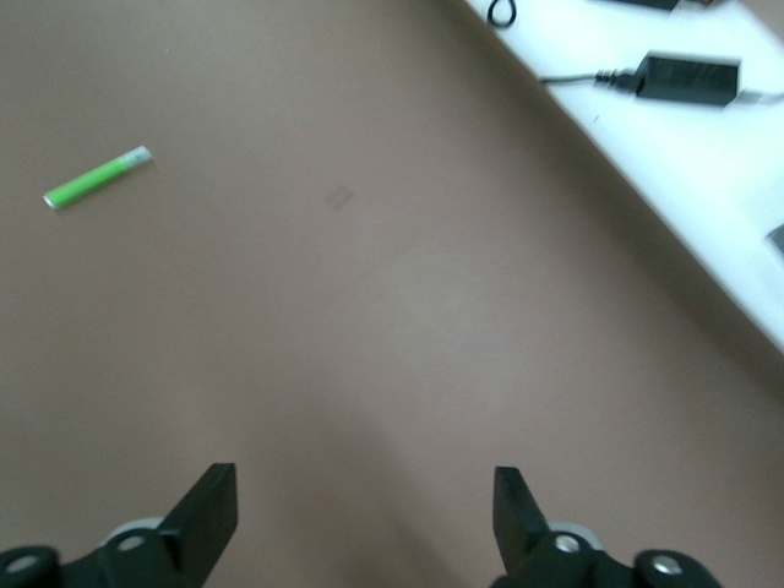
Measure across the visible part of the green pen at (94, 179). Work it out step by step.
Actual span ≈ 13.5 cm
Edges: (48, 203), (149, 152)
Span in the image = √((149 - 48)² + (203 - 152)²) = 113 px
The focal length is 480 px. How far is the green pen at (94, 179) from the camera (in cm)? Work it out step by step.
Distance = focal length · actual span / span in the image = 480 · 13.5 / 113 = 57.3 cm
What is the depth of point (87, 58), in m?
0.599
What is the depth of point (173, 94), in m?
0.587
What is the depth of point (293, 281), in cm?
54.2
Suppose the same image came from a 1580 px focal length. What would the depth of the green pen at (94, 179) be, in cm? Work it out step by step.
Distance = focal length · actual span / span in the image = 1580 · 13.5 / 113 = 188.8 cm
